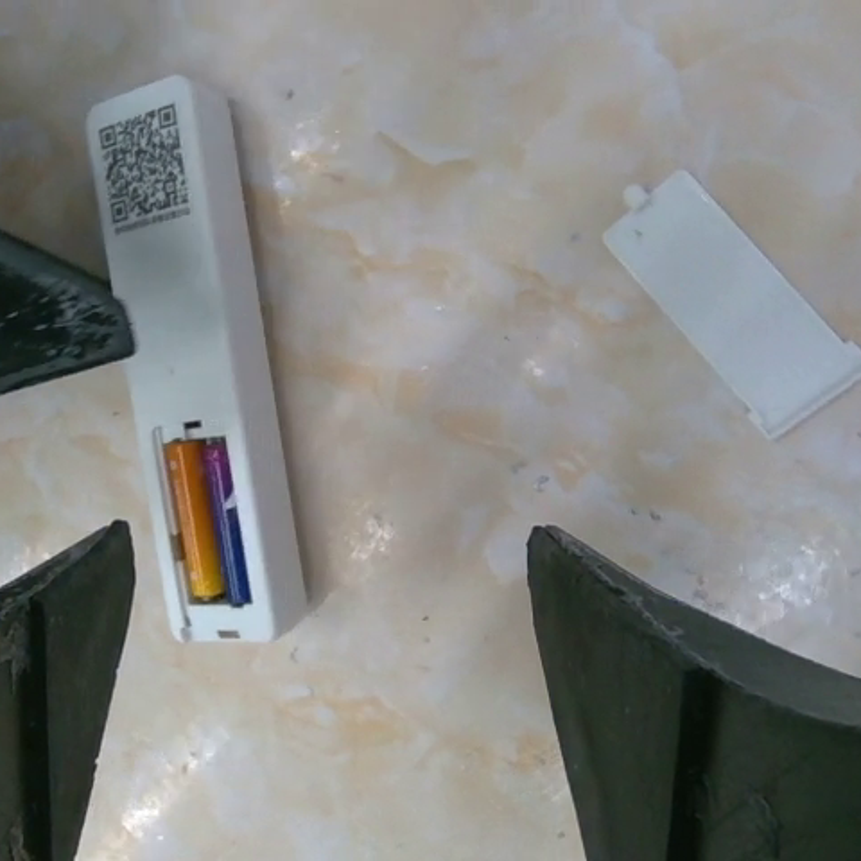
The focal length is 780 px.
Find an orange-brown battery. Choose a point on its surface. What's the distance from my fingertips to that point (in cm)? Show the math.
Where the fingertips would meet: at (329, 543), depth ≈ 14.9 cm
Orange-brown battery: at (183, 452), depth ≈ 20.8 cm
Ahead = object depth − fingertip depth = 20.8 − 14.9 = 5.9 cm
Right of the fingertips ≈ -4.1 cm
Down from the fingertips ≈ -1.6 cm
Distance = √(ahead² + right² + down²) = √(5.9² + (-4.1)² + (-1.6)²) = 7.4 cm
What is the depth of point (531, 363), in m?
0.196
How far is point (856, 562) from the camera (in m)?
0.177
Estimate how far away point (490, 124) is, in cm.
19.2
